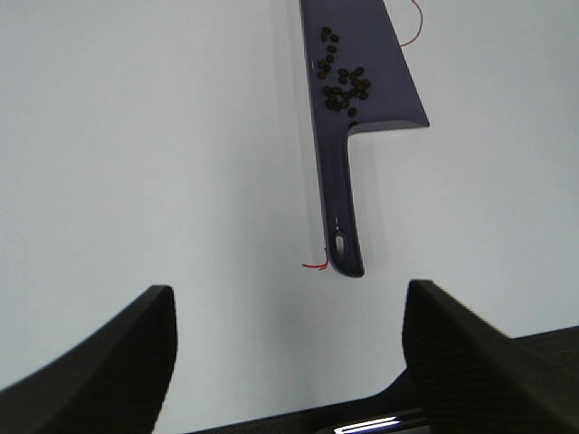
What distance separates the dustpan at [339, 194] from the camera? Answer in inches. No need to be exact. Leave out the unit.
17

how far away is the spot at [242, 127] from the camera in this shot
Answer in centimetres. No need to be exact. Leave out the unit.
43

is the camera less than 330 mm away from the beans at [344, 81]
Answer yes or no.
no

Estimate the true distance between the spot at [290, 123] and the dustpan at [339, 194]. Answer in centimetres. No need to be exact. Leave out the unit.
9

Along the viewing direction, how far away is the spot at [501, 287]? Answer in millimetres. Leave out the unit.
410

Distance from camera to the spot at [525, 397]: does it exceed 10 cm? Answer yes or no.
no

